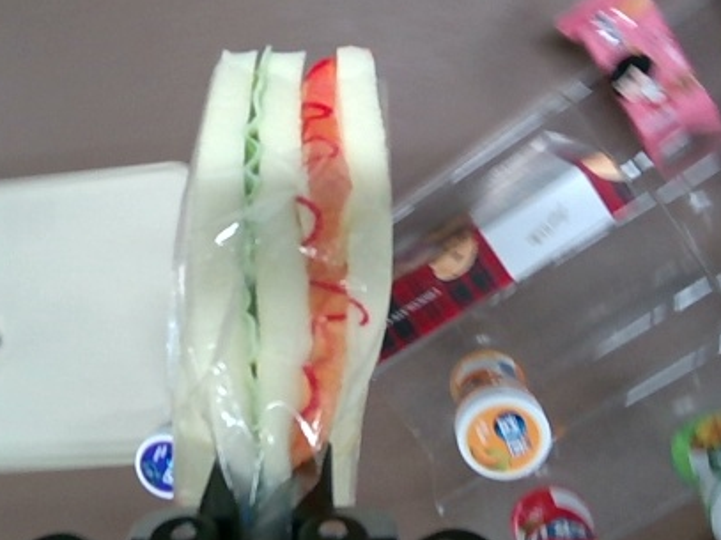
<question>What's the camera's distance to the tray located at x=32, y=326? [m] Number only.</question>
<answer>0.608</answer>
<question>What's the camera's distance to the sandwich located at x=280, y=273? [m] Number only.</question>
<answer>0.134</answer>
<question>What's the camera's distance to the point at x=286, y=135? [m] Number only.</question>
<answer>0.148</answer>
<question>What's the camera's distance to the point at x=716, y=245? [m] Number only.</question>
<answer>0.546</answer>
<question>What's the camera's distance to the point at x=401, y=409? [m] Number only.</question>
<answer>0.598</answer>
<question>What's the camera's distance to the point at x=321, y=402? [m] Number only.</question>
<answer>0.132</answer>
